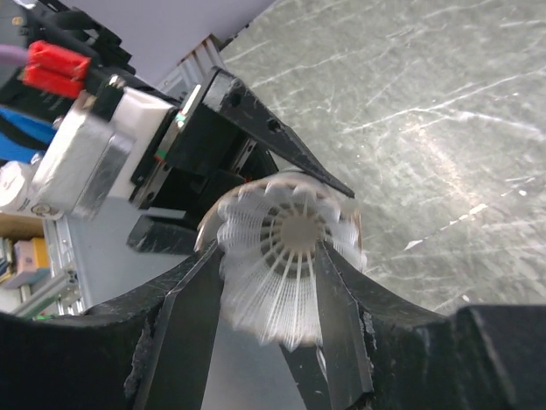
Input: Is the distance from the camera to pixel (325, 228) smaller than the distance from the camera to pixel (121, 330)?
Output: Nope.
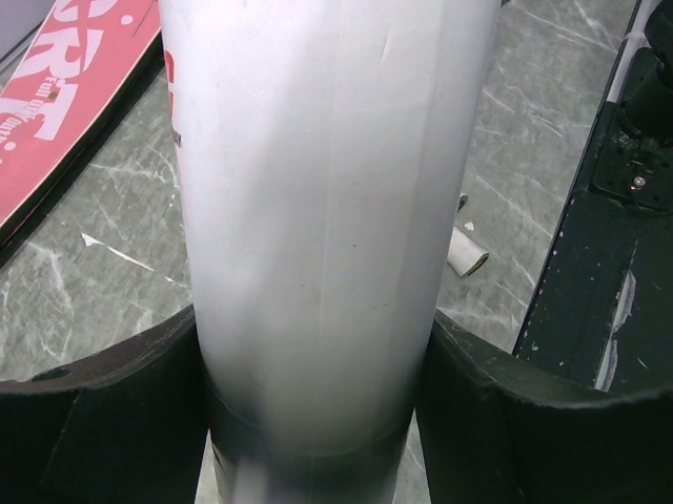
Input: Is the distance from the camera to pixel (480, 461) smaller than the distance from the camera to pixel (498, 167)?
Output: Yep.
